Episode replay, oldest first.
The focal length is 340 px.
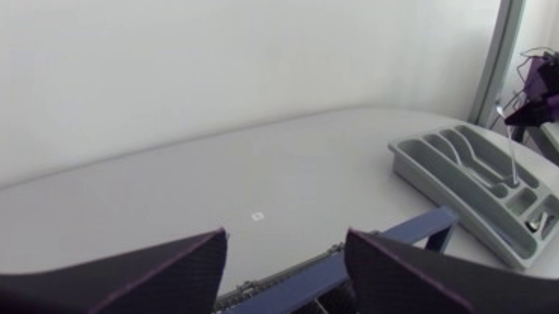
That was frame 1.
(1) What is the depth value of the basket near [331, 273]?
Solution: 19.5 cm, roughly.
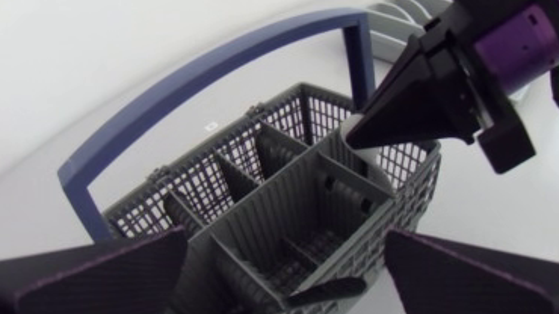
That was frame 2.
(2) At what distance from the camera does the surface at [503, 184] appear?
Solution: About 33.2 cm.
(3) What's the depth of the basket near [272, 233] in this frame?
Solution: 25.7 cm.
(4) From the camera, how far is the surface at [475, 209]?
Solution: The depth is 31.8 cm.
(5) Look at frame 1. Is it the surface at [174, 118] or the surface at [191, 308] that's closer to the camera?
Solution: The surface at [191, 308], it seems.
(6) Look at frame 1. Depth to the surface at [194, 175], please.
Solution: Its depth is about 61.5 cm.
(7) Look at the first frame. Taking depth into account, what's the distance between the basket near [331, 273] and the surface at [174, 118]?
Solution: Straight line: 57.5 cm.
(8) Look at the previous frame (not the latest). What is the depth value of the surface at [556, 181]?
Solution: 68.2 cm, roughly.
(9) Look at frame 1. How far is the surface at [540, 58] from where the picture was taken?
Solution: 108.9 cm.
